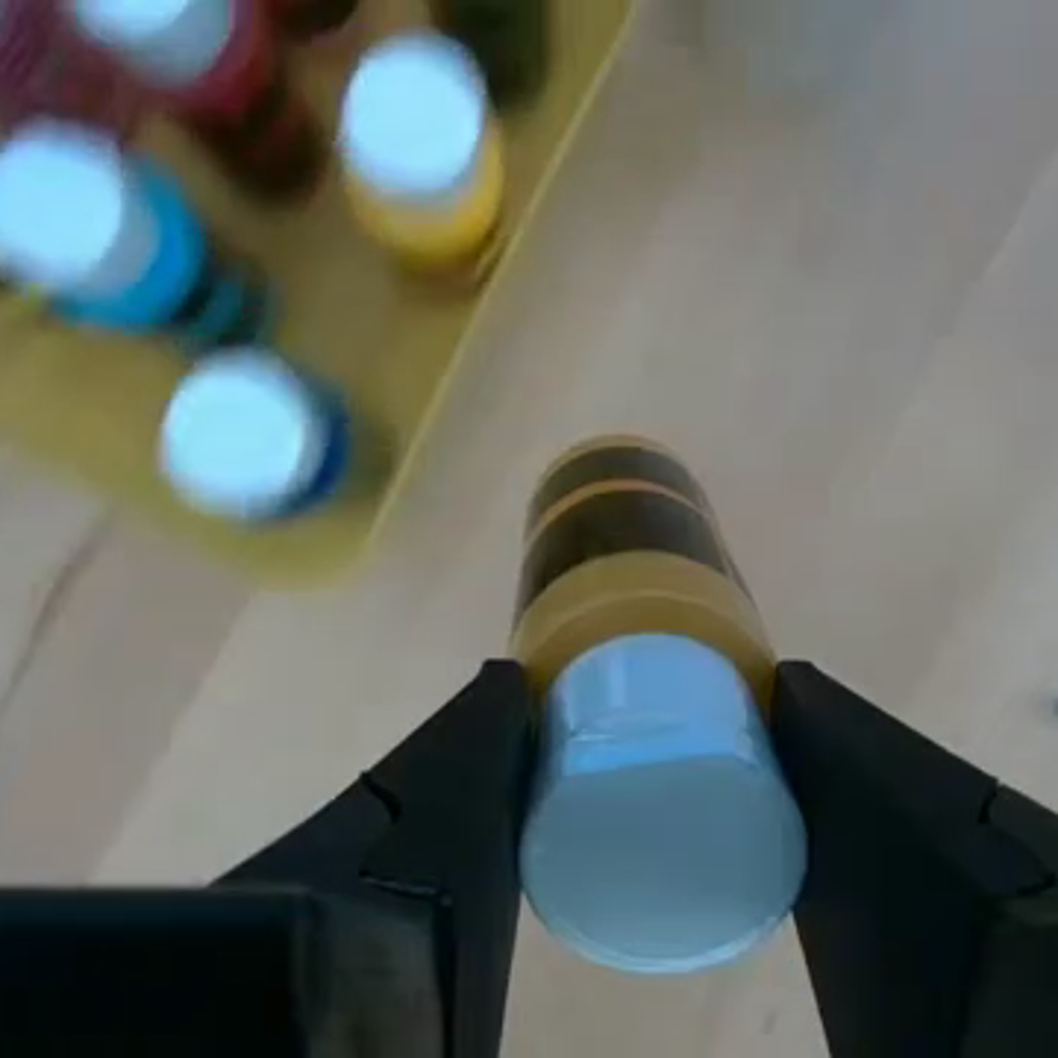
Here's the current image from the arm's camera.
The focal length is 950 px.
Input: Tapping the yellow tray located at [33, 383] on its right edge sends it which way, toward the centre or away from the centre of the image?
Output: away from the centre
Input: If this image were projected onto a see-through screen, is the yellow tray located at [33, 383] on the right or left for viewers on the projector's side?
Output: left
